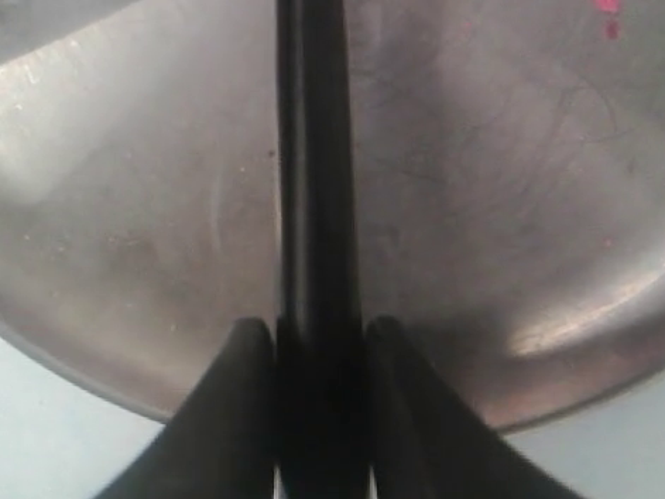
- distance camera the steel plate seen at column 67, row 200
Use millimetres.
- 168 mm.
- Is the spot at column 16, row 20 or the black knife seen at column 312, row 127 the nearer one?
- The black knife seen at column 312, row 127.
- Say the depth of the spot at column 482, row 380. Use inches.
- 6.4 in.
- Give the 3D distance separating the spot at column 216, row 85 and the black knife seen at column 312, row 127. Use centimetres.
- 3.7 cm.
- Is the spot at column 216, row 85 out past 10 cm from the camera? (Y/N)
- Y.
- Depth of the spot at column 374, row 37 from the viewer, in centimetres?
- 15.0 cm.
